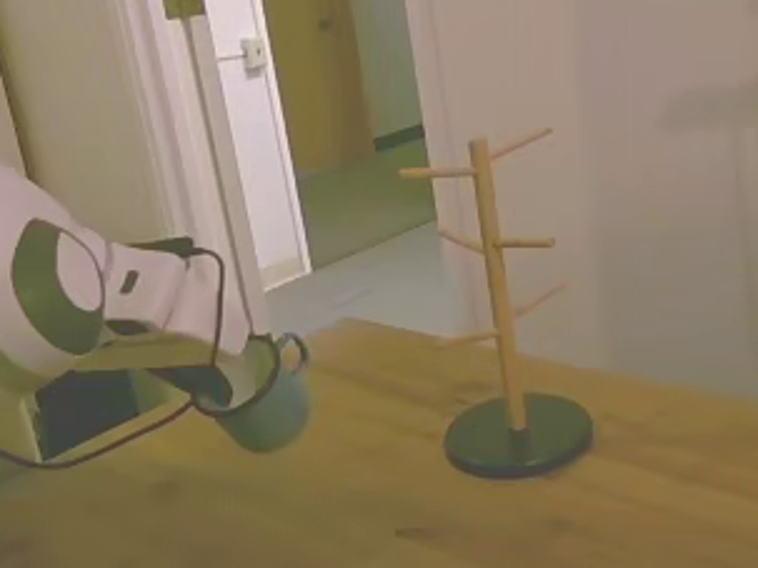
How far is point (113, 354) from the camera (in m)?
0.848
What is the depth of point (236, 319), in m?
0.818
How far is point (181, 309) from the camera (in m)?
0.782
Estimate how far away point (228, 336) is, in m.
0.807
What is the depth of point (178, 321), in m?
0.776
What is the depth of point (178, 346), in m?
0.813
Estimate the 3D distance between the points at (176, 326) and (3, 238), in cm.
15.2
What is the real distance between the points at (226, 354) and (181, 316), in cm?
5.2
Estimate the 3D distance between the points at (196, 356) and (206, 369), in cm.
7.8
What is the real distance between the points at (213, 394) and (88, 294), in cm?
24.8
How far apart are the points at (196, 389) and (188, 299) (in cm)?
15.0
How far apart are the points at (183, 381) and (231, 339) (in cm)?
11.7
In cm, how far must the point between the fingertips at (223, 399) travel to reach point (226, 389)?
1.7
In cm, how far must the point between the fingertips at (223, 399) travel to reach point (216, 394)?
2.9
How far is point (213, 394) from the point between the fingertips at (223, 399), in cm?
3.3
